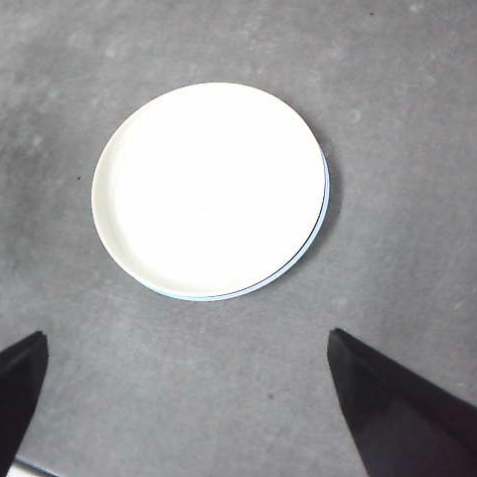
The white plate at (212, 184) is positioned to the gripper's right.
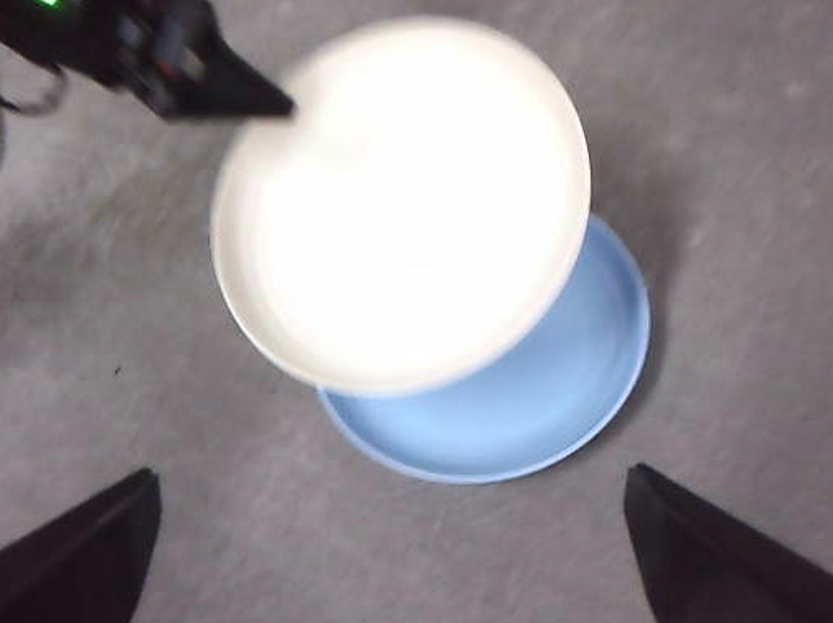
The blue plate at (508, 421) is positioned to the gripper's right.
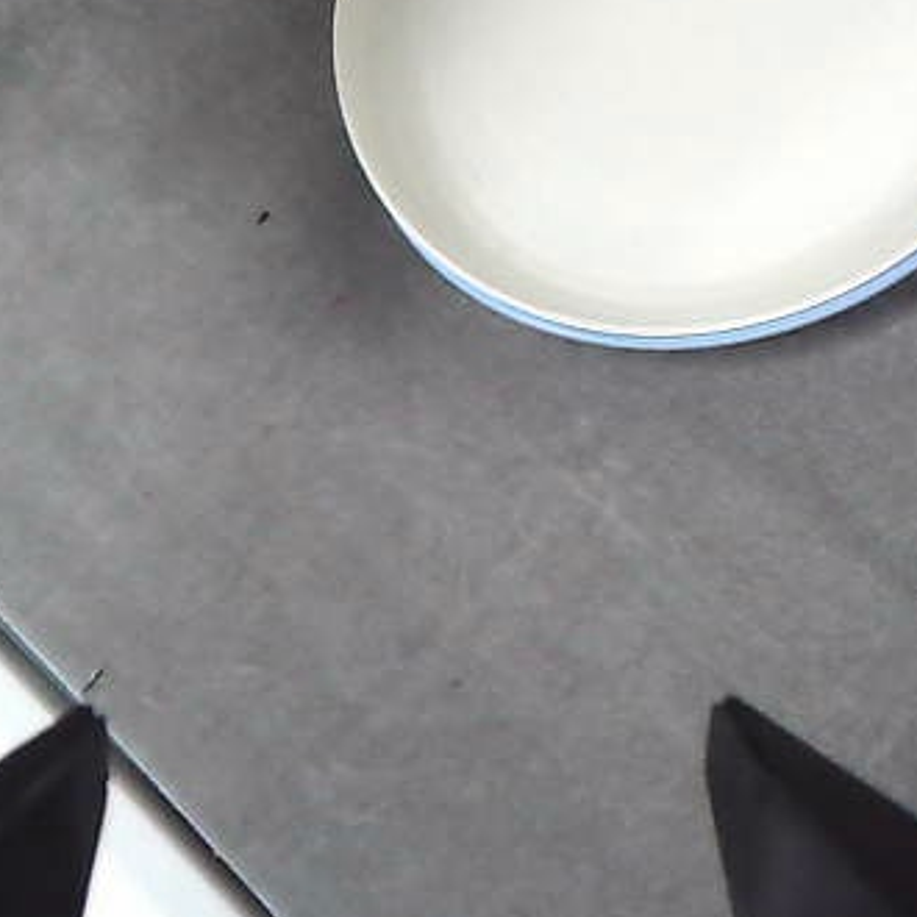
The white plate at (698, 51) is positioned to the gripper's right.
